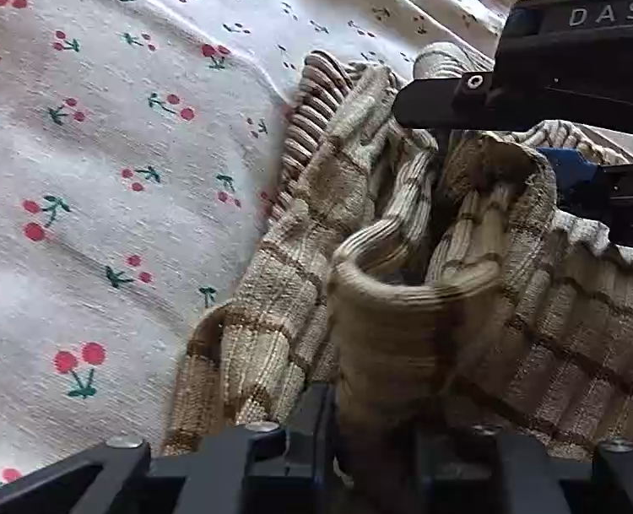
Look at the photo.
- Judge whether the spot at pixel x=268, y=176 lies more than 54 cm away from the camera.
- no
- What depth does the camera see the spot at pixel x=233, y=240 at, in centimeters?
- 20.9 cm
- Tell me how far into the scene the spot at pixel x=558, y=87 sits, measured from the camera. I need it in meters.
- 0.152 m
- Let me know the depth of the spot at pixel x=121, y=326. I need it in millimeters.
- 167 mm
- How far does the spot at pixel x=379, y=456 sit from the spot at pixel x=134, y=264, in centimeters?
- 9.0 cm
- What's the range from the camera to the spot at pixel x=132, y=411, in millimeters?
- 154 mm
